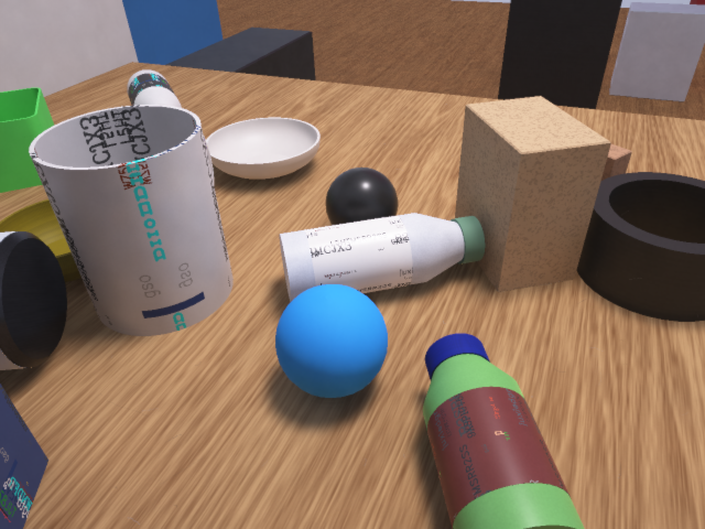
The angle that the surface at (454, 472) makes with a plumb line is 30 deg.
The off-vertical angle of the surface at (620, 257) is 0 deg.
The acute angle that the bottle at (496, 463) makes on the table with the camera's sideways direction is 84 deg.
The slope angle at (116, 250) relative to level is 90 deg.
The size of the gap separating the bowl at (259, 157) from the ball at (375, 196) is 6.9 centimetres.
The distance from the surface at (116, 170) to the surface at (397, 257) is 15.9 centimetres.
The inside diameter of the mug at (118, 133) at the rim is 8.3 centimetres.
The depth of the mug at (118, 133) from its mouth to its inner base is 10.7 centimetres.
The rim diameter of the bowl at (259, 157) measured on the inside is 9.9 centimetres.
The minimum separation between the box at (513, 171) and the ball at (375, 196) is 4.3 centimetres.
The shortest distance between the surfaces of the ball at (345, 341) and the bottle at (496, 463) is 1.9 centimetres.
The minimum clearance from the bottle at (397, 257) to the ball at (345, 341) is 2.3 centimetres.
